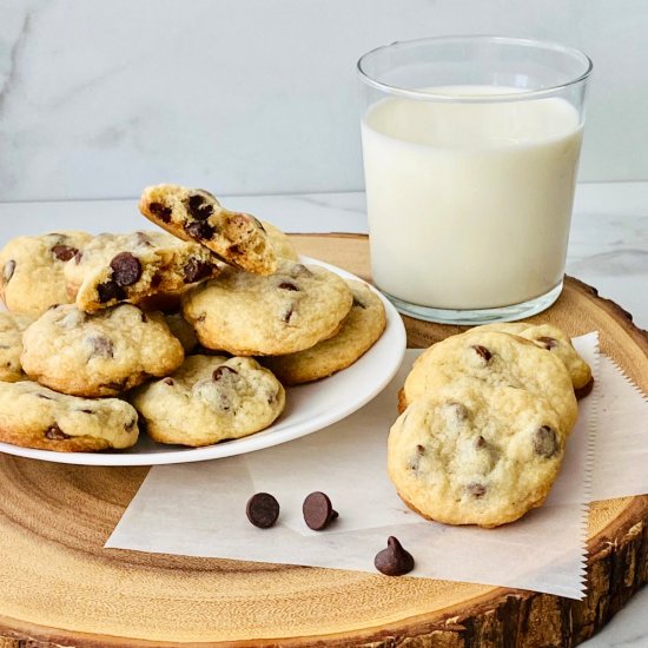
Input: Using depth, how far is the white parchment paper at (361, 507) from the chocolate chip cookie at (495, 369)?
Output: 6.3 centimeters
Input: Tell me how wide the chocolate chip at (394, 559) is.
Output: 1.1 centimeters
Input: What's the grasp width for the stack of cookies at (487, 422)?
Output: 7.1 centimeters
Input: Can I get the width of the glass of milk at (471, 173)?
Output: 7.8 centimeters
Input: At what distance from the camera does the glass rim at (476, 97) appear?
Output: 58.9 centimeters
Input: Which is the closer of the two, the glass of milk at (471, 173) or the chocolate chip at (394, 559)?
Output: the chocolate chip
